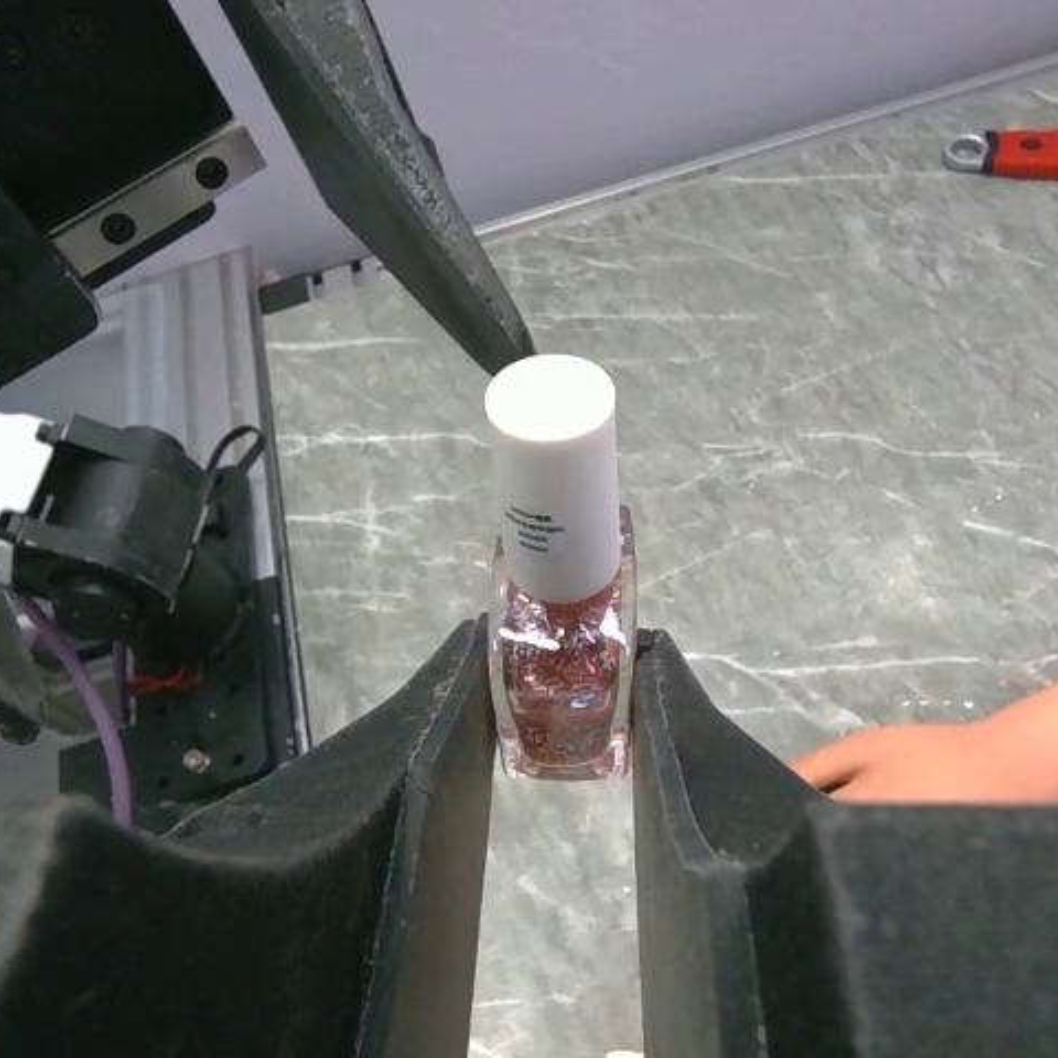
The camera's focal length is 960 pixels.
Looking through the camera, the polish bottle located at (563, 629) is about five inches away.
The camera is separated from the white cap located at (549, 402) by four inches.
